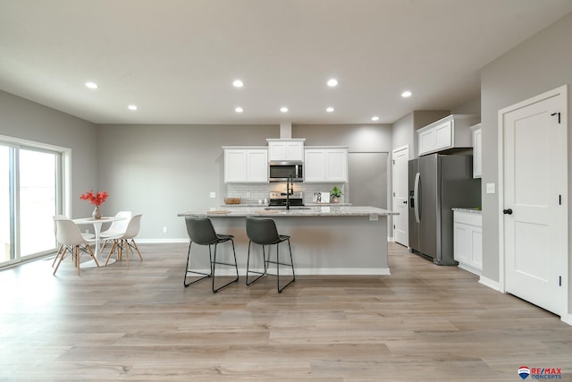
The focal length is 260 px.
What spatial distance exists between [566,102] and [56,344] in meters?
4.67

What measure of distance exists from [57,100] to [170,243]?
3.33m

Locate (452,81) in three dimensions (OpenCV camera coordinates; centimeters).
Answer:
(237, -155, 372)

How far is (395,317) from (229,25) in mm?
3107

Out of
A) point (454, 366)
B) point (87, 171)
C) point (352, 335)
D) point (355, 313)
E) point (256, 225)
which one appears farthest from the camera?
point (87, 171)

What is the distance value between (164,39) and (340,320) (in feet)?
10.5

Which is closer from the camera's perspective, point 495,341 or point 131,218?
point 495,341

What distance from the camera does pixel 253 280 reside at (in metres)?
3.44

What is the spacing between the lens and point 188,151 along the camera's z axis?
6.07m

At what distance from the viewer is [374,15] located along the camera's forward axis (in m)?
2.30

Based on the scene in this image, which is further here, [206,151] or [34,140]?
[206,151]

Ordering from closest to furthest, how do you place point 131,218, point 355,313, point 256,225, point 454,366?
point 454,366, point 355,313, point 256,225, point 131,218

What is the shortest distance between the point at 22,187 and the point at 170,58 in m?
3.83

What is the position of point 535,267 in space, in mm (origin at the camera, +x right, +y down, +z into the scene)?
(2486, 765, 2604)

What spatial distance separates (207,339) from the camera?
81.7 inches

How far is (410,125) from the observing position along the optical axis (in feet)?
17.1

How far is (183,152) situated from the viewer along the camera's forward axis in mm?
6066

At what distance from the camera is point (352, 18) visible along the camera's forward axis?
2332 millimetres

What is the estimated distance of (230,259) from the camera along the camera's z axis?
3676 mm

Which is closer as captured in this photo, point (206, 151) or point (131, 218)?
point (131, 218)

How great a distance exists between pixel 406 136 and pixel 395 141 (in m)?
0.52

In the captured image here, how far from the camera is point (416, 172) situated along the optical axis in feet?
15.4

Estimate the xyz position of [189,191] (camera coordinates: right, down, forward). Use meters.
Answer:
(-2.23, 0.02, 6.07)
